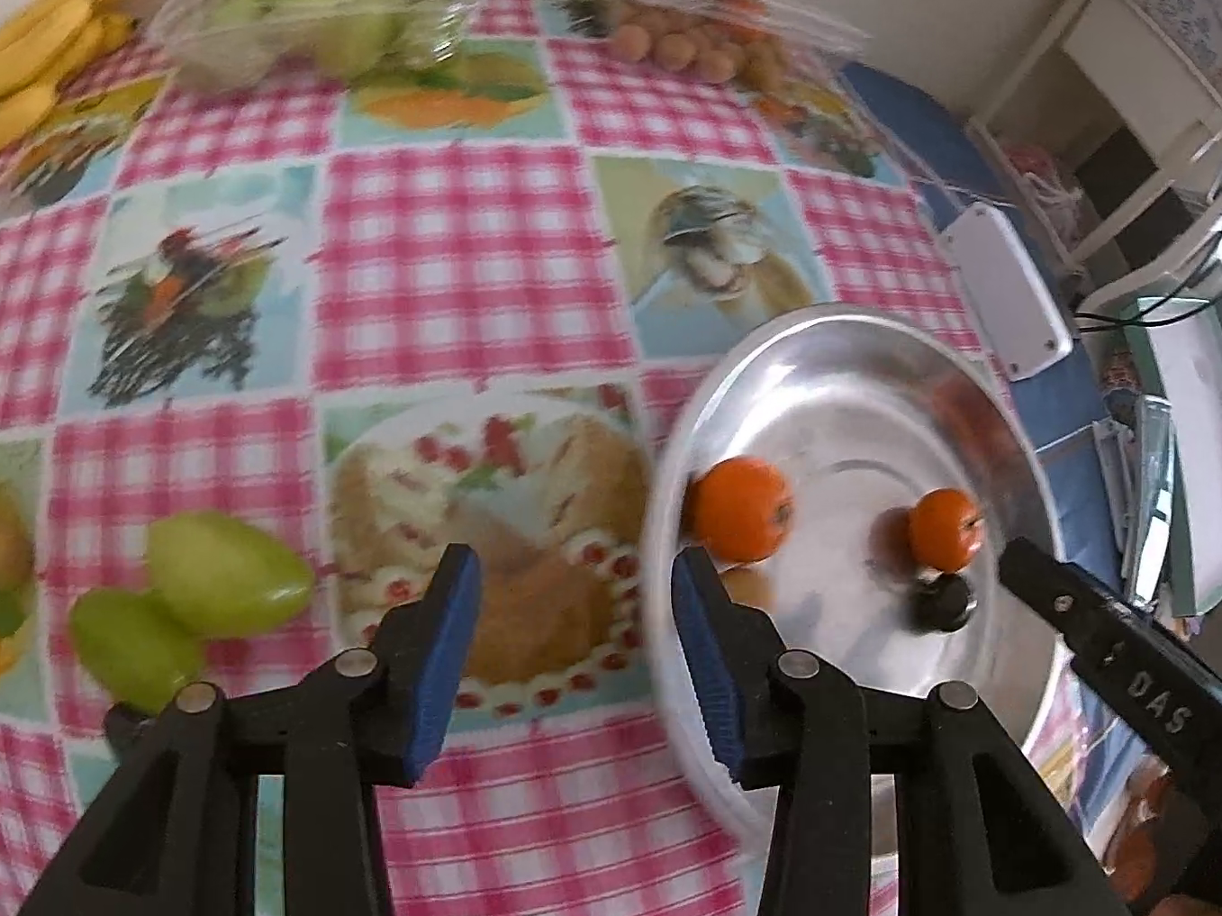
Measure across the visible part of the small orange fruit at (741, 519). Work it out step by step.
Physical size ≈ 3.5 cm
Opposite edges: (738, 456), (744, 563)
Size in the image = √((744 − 738)² + (563 − 456)²) = 107 px
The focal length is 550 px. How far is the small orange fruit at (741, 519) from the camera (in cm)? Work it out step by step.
Depth = focal length × physical size ÷ size in the image = 550 × 3.5 ÷ 107 = 18.0 cm
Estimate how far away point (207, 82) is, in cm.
20.8
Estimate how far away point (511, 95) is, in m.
0.263
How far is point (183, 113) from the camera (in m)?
0.220
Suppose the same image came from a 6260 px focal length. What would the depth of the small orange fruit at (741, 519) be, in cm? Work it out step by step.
Depth = focal length × physical size ÷ size in the image = 6260 × 3.5 ÷ 107 = 204.8 cm
